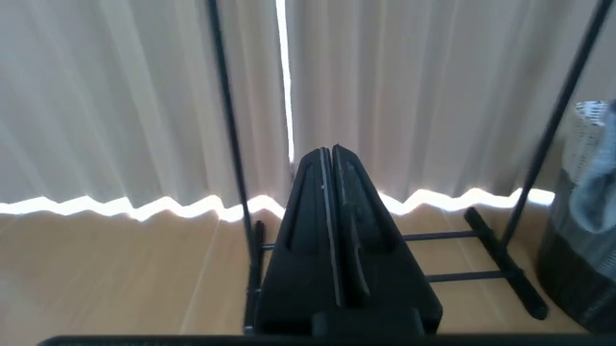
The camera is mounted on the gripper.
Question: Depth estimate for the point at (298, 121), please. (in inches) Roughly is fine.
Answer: 40 in.

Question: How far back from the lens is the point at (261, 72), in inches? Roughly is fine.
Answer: 37 in.

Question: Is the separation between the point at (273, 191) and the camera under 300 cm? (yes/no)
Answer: Yes.

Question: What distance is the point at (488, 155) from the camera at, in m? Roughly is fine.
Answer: 1.10 m.

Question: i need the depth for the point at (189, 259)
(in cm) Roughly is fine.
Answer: 106 cm.

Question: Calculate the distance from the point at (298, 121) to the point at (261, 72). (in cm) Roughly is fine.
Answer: 19 cm.

